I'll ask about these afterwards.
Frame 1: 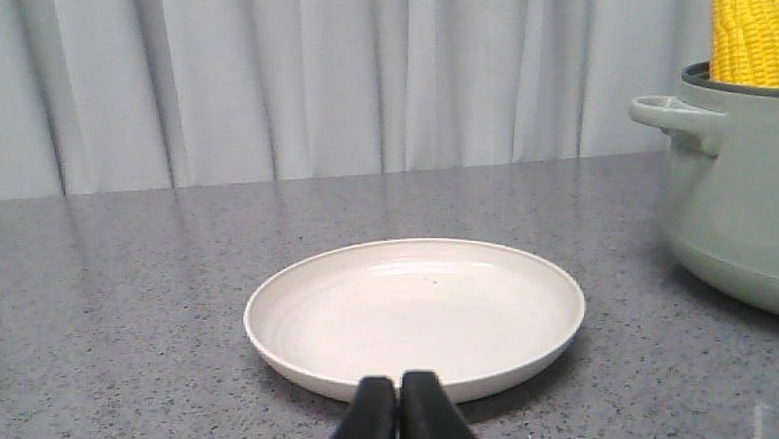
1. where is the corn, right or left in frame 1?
right
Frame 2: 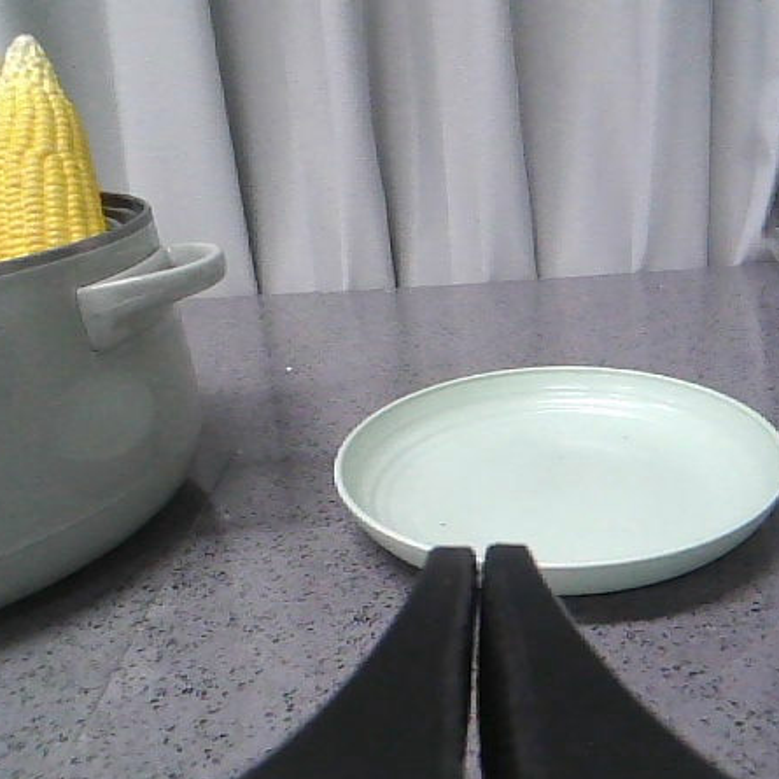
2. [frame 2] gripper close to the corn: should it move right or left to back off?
right
